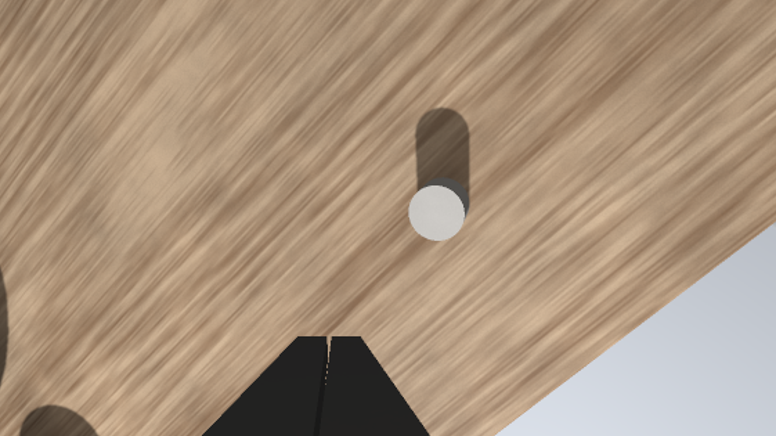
**Question:** How far is it, along the gripper's heading, from the fingertips to the cap?
**Answer:** 8.0 inches

**Question:** If the end effector travels 6 inches straight along where it's pointed, does it stop short of the surface at (292, 125)? (yes/no)
**Answer:** Yes

**Question:** How far are the pincers' tips from the surface at (151, 105)?
**Answer:** 12.7 inches

**Question:** Which side would I find the surface at (109, 295) on relative to my fingers, left or right?
**Answer:** Left

